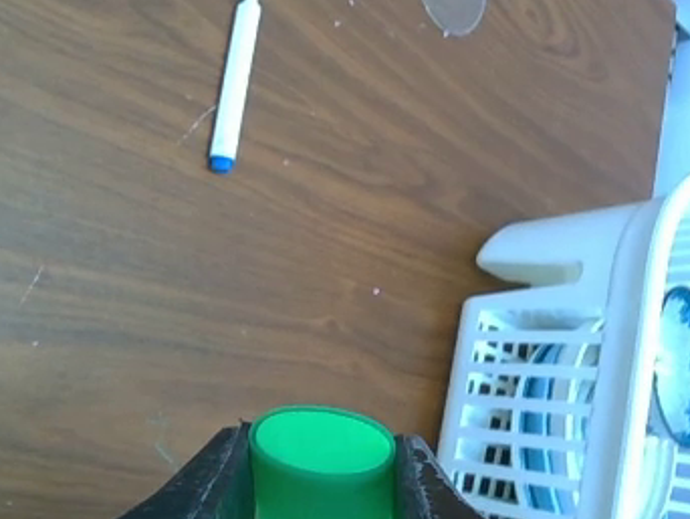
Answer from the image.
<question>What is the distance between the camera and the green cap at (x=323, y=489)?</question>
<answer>5.1in</answer>
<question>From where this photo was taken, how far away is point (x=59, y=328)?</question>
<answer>14.3in</answer>
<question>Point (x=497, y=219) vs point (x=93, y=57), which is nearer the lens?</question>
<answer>Point (x=93, y=57)</answer>
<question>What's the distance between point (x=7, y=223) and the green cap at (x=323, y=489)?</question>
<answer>10.6in</answer>
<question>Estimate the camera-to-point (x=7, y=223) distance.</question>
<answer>13.7in</answer>
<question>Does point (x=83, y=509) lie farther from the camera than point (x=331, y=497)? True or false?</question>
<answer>True</answer>
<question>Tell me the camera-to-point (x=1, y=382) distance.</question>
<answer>13.5in</answer>
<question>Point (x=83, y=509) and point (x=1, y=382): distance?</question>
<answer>2.9in</answer>
